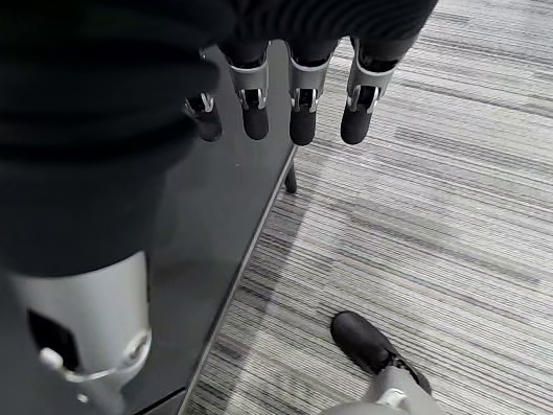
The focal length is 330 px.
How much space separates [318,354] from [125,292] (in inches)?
22.01

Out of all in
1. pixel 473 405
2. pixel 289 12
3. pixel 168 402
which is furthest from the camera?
pixel 473 405

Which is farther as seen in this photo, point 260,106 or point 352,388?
point 352,388

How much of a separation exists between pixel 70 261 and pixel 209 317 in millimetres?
337

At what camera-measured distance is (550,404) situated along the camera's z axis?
19.17 inches

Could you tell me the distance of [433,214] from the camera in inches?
23.90

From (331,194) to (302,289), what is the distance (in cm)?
19.3

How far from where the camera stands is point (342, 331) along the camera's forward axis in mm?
552

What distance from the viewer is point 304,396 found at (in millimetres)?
553

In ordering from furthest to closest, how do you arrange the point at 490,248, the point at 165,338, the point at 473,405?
1. the point at 490,248
2. the point at 473,405
3. the point at 165,338

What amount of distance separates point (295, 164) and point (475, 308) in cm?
41.7

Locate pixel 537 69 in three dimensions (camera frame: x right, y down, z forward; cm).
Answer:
(52.3, -27.6, 66.1)

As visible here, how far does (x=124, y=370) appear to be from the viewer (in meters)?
0.084

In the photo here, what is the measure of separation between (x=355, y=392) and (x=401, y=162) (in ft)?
1.397

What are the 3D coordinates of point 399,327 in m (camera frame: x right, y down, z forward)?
(0.210, 0.205, 0.558)

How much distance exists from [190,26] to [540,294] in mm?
673

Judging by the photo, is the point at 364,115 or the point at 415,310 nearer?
the point at 364,115

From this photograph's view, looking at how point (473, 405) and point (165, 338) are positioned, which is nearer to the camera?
point (165, 338)

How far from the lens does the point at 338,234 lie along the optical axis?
62.9 cm

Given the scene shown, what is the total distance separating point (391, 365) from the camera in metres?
0.471

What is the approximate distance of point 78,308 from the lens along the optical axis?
0.070 metres

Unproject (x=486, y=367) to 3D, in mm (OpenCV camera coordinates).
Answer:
(332, 253, 516)

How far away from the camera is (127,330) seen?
3.09 inches
